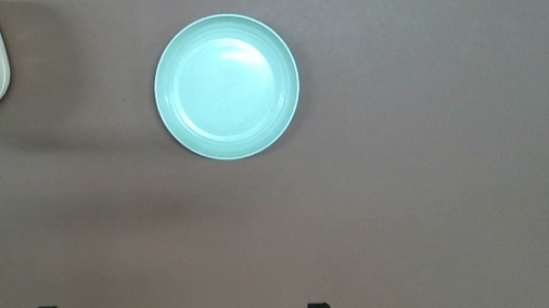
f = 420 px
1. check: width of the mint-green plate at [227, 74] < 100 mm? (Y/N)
N.
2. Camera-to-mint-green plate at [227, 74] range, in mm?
585 mm.
